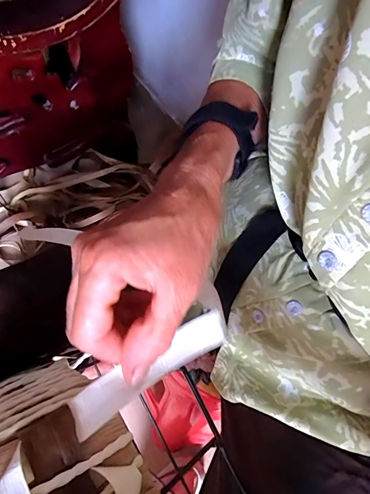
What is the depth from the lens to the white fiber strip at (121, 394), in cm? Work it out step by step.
Edge pixels: (74, 421), (223, 317)
Real span across the view ≈ 10.4 cm
Span in the image = √((223 − 74)² + (421 − 317)²) = 182 px
Focal length ≈ 370 px
Distance from the camera = focal length × real span ÷ span in the image = 370 × 10.4 ÷ 182 = 21.1 cm
